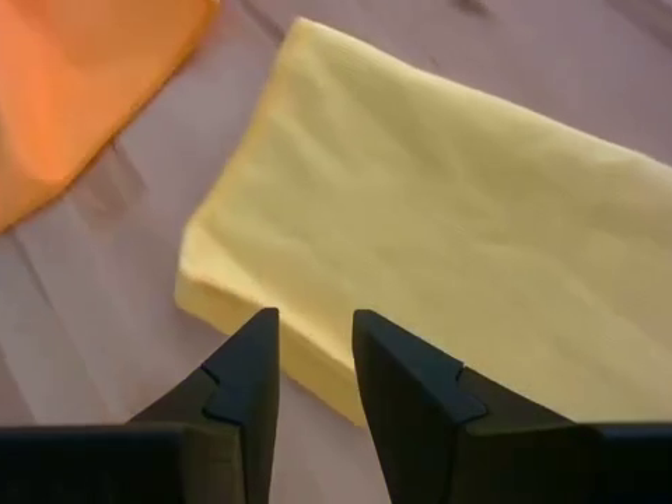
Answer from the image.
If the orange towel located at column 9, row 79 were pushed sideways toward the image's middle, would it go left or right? right
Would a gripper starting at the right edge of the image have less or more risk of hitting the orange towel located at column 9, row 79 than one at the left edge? less
